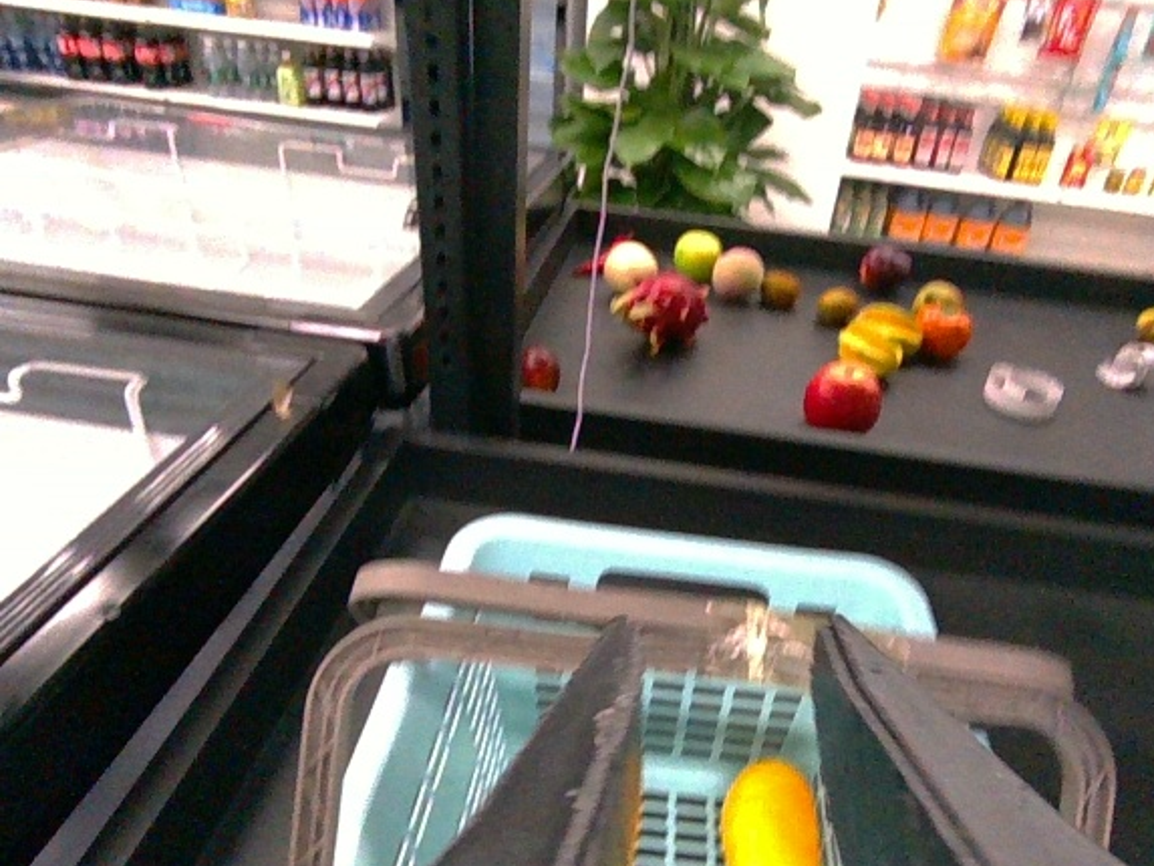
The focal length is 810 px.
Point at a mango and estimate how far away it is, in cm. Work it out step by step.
Pixel: (770, 846)
Edges: (724, 856), (821, 851)
Apparent span = √((821 − 724)² + (856 − 851)²) = 97 px
Real span ≈ 6.0 cm
Distance from the camera = focal length × real span / apparent span = 810 × 6.0 / 97 = 50.1 cm
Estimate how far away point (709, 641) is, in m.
0.279
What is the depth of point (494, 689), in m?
0.546
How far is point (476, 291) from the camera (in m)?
0.772
